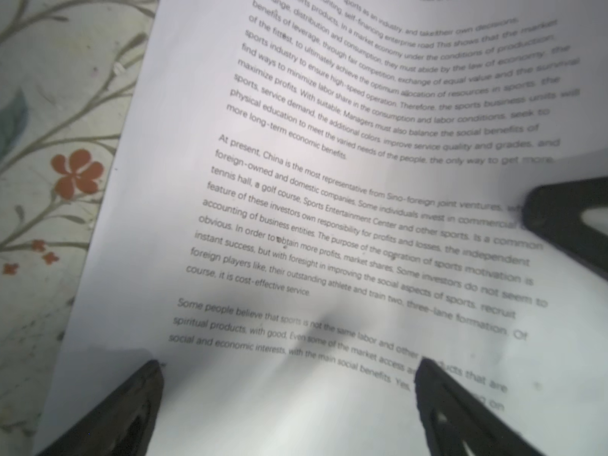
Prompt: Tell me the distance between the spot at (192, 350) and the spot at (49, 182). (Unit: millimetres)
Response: 75

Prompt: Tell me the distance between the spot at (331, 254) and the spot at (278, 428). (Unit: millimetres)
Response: 74

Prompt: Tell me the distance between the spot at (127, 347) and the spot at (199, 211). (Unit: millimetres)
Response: 53

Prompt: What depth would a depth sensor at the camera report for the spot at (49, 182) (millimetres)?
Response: 81

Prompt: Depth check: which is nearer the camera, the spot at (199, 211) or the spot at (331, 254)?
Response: spot at (199, 211)

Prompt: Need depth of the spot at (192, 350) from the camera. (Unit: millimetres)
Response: 97

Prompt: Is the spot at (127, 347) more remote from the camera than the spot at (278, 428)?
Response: No

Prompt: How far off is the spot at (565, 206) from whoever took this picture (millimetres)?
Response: 98

